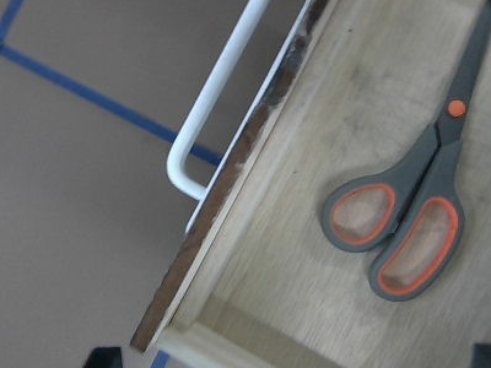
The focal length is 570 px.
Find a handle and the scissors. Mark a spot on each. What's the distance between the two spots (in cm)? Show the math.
Handle: at (422, 247), depth ~ 33.9 cm
Scissors: at (406, 204), depth ~ 34.0 cm
Gap in the image plane ~ 2.7 cm
Depth gap = 34.0 - 33.9 = 0.1 cm
Total distance = sqrt(gap in the image plane**2 + depth gap**2) = sqrt(2.7**2 + 0.1**2) = 2.7 cm
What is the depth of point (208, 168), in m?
0.469
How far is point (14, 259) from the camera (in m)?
0.465
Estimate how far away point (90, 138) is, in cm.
46.9
